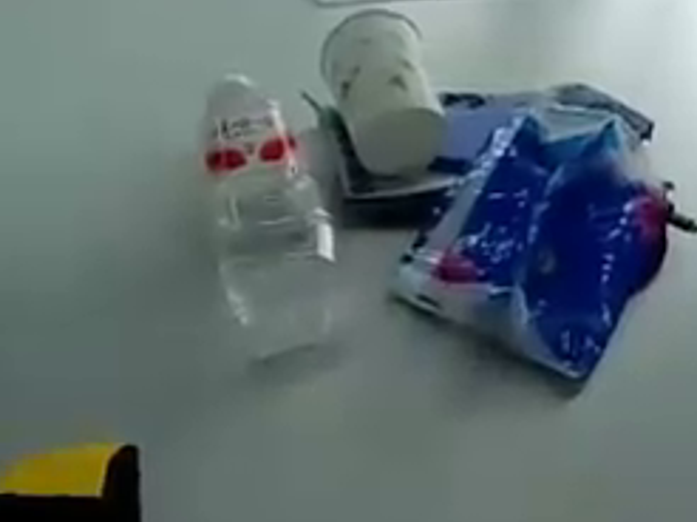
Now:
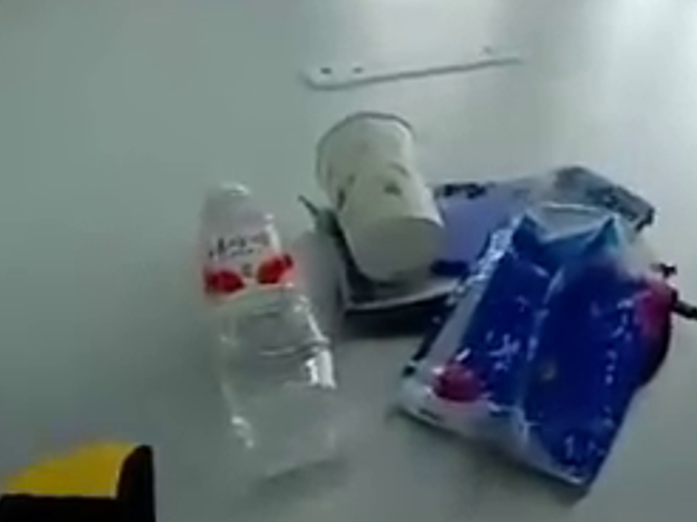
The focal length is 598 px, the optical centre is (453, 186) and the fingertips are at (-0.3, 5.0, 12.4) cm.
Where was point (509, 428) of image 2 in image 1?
[508, 313]
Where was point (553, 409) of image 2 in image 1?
[551, 302]
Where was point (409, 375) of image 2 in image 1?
[406, 263]
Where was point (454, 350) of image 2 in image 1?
[453, 238]
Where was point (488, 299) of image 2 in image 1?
[488, 193]
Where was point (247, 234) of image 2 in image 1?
[251, 116]
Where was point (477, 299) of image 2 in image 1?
[477, 192]
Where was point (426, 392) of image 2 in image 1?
[424, 278]
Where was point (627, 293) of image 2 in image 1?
[625, 198]
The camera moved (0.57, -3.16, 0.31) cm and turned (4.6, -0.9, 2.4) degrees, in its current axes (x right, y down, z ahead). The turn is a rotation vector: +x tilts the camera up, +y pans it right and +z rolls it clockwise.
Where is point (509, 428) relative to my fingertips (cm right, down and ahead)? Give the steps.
In image 1: (508, 313)
Lens distortion: too large to triangulate
Depth by eye: about 24.4 cm
Right of the camera: about 2.4 cm
Down from the camera: about 10.5 cm
From the fingertips = (right, down, depth) - fingertips = (2.4, 10.5, 24.4) - (-0.3, 5.0, 12.4) = (2.7, 5.5, 12.0) cm
Between the fingers? no
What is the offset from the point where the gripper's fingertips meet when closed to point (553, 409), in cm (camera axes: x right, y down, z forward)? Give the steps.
In image 1: (551, 302)
Lens distortion: too large to triangulate
Depth by eye: about 27.2 cm
Right of the camera: about 4.9 cm
Down from the camera: about 10.8 cm
From the fingertips = (right, down, depth) - fingertips = (4.9, 10.8, 27.2) - (-0.3, 5.0, 12.4) = (5.2, 5.8, 14.8) cm
Between the fingers? no
